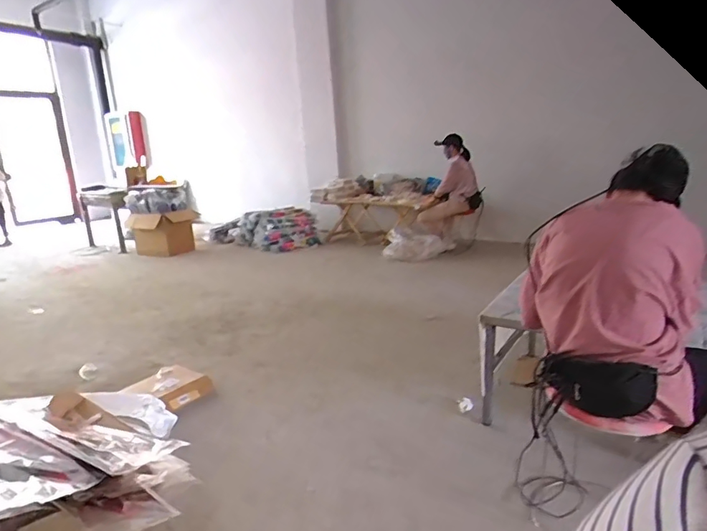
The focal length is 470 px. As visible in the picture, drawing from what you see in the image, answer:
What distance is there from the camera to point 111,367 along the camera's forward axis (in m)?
2.513

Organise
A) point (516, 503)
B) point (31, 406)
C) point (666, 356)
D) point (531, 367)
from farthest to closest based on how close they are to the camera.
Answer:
point (531, 367) > point (516, 503) > point (31, 406) > point (666, 356)

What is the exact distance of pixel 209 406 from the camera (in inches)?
86.66

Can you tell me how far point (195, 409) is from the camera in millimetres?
2122

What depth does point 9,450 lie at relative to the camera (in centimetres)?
92.8

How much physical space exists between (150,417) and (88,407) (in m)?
0.691

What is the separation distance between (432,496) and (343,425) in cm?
49.7

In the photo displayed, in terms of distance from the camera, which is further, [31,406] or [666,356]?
[31,406]

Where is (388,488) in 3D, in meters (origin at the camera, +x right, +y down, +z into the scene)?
(0.110, 0.702, 1.475)

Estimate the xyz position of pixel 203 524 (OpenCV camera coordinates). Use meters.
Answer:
(-0.456, 0.787, 1.421)

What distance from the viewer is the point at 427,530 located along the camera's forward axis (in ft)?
4.378

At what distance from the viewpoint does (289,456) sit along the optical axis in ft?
5.925

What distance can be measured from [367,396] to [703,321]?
1211mm

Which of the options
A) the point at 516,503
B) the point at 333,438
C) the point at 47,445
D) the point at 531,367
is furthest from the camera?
the point at 531,367

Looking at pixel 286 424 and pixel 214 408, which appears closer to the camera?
pixel 286 424

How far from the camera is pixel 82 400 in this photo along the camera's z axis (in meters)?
1.265

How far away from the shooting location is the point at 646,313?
41.83 inches

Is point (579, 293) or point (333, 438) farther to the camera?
point (333, 438)

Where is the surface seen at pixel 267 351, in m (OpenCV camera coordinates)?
(-0.462, 0.462, 2.525)

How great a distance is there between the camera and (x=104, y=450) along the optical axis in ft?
3.079

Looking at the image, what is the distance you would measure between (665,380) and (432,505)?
753mm

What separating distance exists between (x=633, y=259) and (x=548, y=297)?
19.9 cm

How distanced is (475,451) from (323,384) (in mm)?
684
